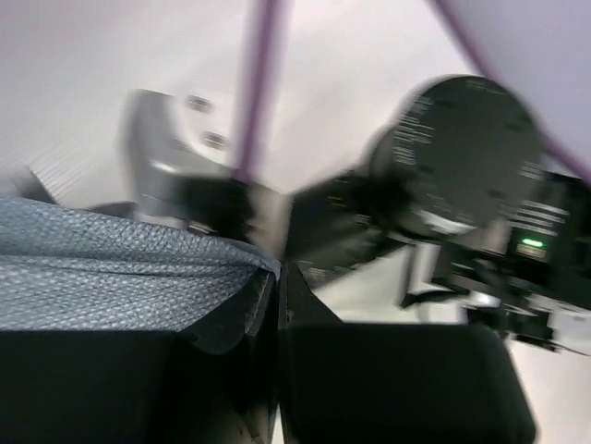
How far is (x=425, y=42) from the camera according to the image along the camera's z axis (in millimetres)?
524

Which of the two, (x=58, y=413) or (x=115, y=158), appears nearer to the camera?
(x=58, y=413)

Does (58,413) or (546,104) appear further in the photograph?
(546,104)

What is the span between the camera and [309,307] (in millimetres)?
95

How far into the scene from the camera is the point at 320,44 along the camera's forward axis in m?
0.46

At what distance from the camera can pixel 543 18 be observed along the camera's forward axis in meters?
0.49

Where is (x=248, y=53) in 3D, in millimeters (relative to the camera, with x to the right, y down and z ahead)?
(-48, -201, 424)

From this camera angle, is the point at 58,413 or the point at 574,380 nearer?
the point at 58,413

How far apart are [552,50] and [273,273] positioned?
0.60 meters

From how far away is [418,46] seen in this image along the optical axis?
0.52 metres

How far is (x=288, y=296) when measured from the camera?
0.10 meters

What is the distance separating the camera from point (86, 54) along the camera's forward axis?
14.00 inches

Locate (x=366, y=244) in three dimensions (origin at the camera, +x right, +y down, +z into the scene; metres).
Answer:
(0.039, 0.010, 0.185)

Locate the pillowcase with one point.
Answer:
[111, 268]

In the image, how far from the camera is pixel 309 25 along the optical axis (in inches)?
17.75

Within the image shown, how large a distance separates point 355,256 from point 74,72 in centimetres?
33.5

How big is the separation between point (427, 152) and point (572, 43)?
0.54 meters

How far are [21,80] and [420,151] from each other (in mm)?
371
